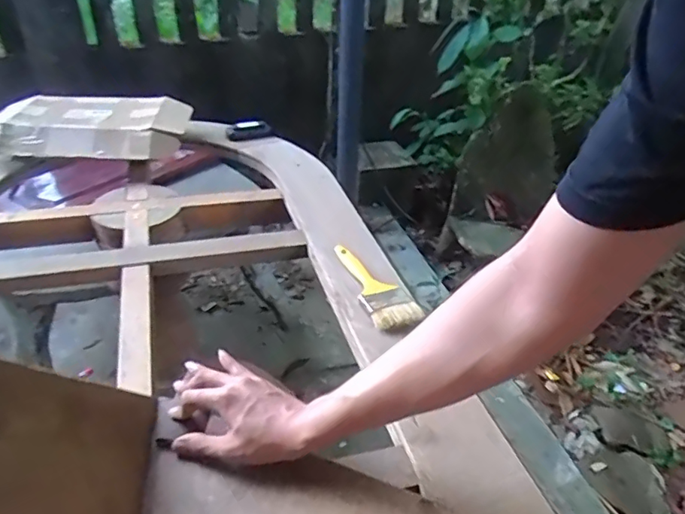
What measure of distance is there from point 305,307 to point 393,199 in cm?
65.6

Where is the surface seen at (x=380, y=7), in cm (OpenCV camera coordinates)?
(14.9, -100.6, 219.5)

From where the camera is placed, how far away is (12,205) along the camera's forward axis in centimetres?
137.9

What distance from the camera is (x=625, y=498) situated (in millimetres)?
1260

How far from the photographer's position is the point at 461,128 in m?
2.174

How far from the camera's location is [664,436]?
4.675 feet

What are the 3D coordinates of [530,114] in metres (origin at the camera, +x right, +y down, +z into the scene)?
(0.595, -0.452, 1.750)

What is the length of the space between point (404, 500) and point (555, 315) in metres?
0.244

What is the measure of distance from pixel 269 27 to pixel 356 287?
1.743 metres

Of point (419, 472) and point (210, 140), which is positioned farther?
point (210, 140)

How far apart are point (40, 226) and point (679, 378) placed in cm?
171.1

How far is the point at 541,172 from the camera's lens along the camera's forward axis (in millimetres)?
1886

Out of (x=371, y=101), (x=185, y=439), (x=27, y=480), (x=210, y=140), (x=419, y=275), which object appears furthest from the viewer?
(x=371, y=101)

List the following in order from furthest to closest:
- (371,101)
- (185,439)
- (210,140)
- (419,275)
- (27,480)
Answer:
(371,101) → (419,275) → (210,140) → (185,439) → (27,480)

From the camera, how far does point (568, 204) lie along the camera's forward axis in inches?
14.34

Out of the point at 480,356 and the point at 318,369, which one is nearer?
the point at 480,356

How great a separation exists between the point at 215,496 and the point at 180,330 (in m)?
0.758

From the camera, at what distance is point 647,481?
1307mm

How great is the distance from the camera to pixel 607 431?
141.4 cm

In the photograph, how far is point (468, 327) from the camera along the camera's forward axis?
44.1 cm

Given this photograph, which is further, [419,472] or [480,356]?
[419,472]

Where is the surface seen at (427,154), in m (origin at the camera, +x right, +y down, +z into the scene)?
(0.343, -0.417, 2.218)

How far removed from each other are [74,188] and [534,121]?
4.580 feet
